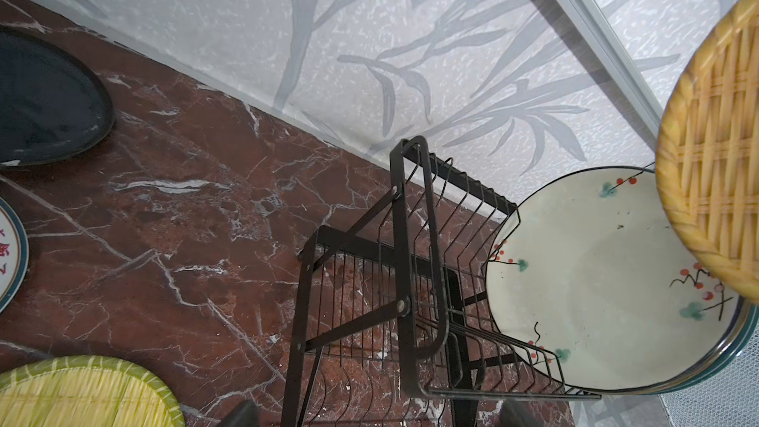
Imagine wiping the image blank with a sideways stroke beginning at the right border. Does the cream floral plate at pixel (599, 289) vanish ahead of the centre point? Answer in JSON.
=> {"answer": "yes"}
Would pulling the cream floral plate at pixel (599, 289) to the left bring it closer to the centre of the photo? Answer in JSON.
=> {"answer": "yes"}
